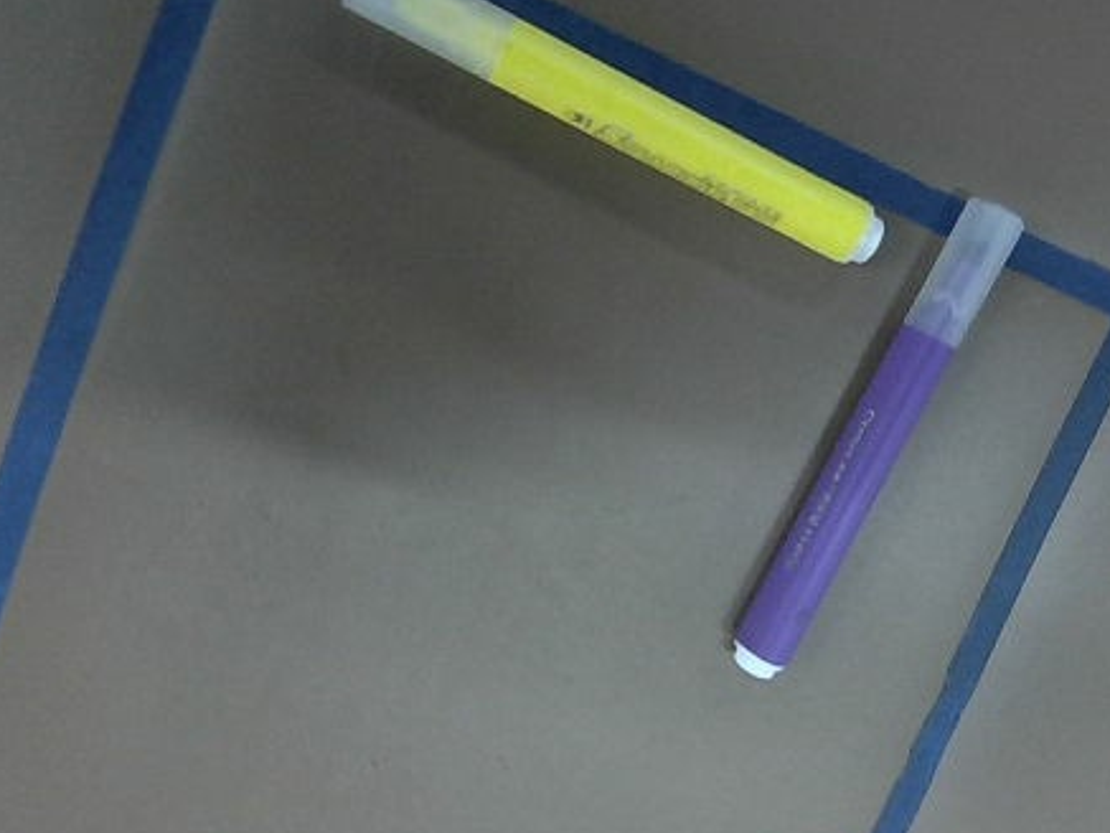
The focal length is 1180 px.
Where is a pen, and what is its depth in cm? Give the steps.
Position in the image: (814, 547)
Endpoints: (747, 672), (997, 207)
Span in the image = √((997 - 747)² + (672 - 207)²) = 528 px
Physical span ≈ 12.5 cm
Distance from the camera = focal length · physical span / span in the image = 1180 · 12.5 / 528 = 27.9 cm
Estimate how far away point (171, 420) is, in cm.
25.7
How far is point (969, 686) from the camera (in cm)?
30.0
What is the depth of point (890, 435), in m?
0.276
